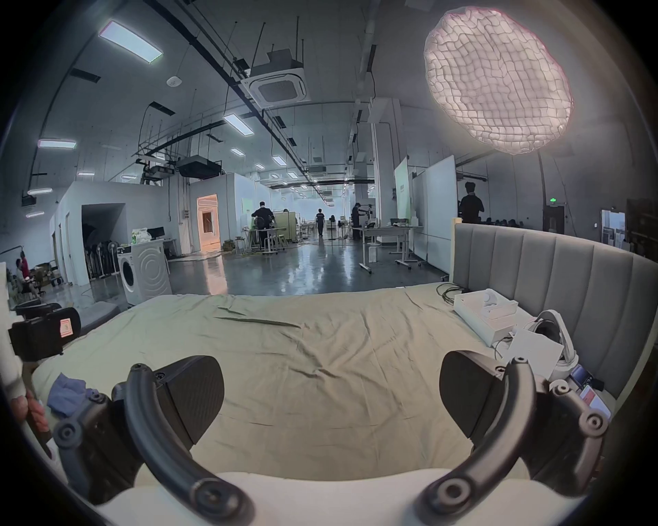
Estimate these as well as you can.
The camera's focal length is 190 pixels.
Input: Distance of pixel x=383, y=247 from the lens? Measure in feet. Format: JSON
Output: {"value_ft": 18.2}
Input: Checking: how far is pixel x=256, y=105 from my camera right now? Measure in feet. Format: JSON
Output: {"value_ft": 11.1}
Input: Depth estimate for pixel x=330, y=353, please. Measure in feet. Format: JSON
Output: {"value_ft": 1.8}
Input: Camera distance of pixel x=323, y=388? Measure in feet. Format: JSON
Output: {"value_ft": 1.3}
